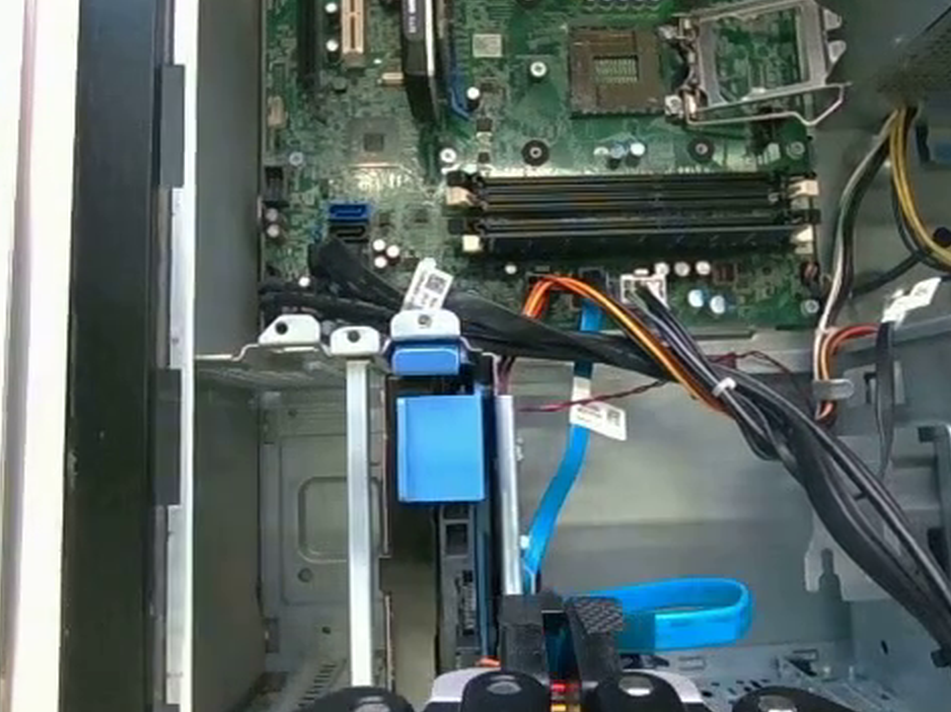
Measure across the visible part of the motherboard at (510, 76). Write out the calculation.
Physical span ≈ 24.2 cm
Endpoints: (266, 73), (809, 80)
Apparent span = sqrt((809 - 266)^2 + (80 - 73)^2) = 543 px
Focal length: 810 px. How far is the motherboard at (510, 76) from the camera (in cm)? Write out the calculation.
Distance = focal length * physical span / apparent span = 810 * 24.2 / 543 = 36.1 cm
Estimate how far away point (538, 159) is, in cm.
35.6
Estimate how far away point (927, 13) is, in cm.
28.0
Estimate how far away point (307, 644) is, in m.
0.338
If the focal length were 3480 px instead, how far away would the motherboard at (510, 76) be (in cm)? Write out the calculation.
Distance = focal length * physical span / apparent span = 3480 * 24.2 / 543 = 155.1 cm
